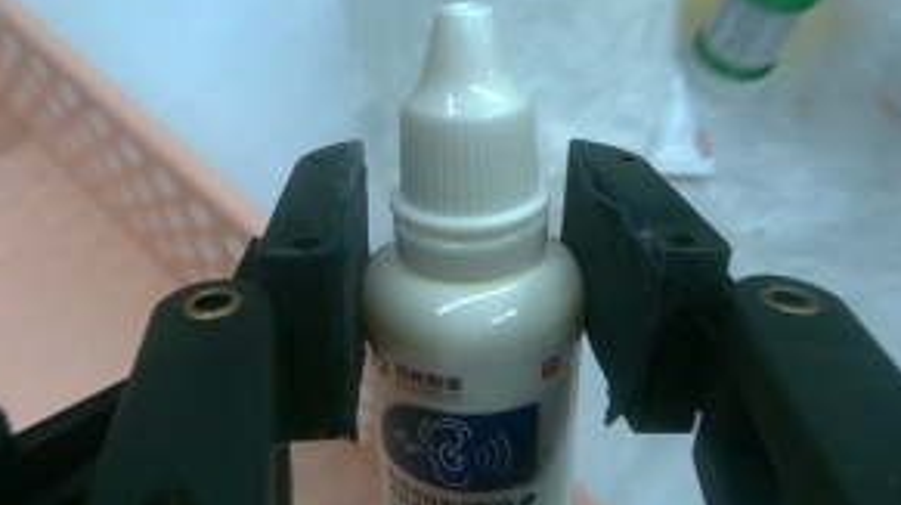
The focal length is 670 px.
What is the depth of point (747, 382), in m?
0.06
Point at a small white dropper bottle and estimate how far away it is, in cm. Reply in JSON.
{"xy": [472, 336], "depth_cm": 7.8}
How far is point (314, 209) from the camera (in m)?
0.08
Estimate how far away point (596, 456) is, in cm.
22.0
